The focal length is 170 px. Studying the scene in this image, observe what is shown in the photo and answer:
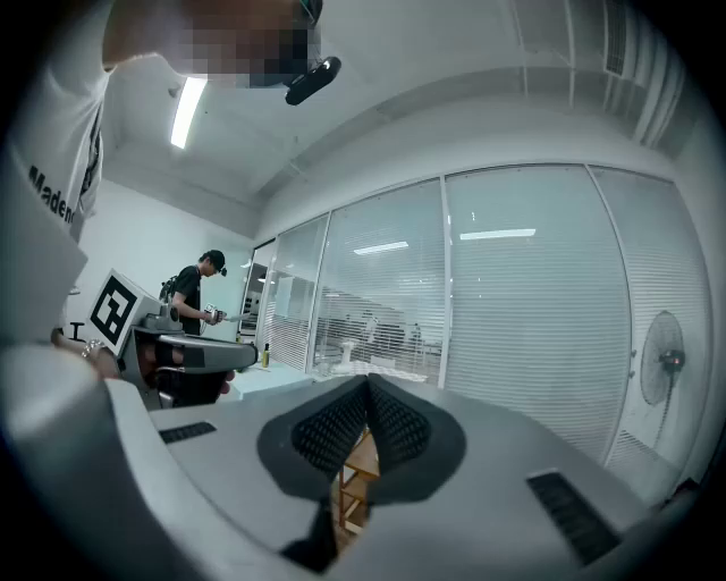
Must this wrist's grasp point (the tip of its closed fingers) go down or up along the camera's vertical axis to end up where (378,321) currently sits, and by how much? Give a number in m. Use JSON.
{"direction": "down", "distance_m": 0.151}

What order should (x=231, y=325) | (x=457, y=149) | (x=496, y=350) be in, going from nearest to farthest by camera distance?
(x=496, y=350), (x=457, y=149), (x=231, y=325)

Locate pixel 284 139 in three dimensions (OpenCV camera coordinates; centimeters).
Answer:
(-108.0, -199.6, 168.5)

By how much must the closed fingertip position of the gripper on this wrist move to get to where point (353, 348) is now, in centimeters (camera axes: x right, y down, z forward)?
(-8.3, 35.5, 105.1)

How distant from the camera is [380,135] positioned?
59.83 inches

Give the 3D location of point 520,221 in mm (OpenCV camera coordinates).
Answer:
(877, -392, 742)

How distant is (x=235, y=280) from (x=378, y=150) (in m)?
2.78

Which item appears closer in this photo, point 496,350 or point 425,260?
point 496,350

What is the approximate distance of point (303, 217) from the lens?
187.7 centimetres

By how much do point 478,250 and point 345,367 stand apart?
1.14 m

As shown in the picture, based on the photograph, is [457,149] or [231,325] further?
[231,325]

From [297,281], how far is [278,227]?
44.03 inches

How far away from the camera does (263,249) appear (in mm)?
2484

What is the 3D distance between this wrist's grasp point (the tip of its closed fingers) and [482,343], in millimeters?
920

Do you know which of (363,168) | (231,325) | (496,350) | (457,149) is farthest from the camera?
(231,325)

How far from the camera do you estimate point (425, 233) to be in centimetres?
105.5

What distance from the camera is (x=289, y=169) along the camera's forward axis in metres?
2.17

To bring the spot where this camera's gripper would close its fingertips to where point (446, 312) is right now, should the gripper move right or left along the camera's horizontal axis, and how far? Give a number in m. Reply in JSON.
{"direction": "right", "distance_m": 0.446}

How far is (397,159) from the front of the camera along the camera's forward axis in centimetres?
131.0

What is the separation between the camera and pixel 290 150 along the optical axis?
72.43 inches

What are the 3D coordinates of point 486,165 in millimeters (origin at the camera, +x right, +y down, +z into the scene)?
(822, -863, 876)

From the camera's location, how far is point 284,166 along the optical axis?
2.07 metres

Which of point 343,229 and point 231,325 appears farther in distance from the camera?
point 231,325

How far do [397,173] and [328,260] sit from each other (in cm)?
96.8

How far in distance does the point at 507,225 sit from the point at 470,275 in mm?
380

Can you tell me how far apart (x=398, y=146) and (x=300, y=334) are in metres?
1.99

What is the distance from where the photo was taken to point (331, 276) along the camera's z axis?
1.41m
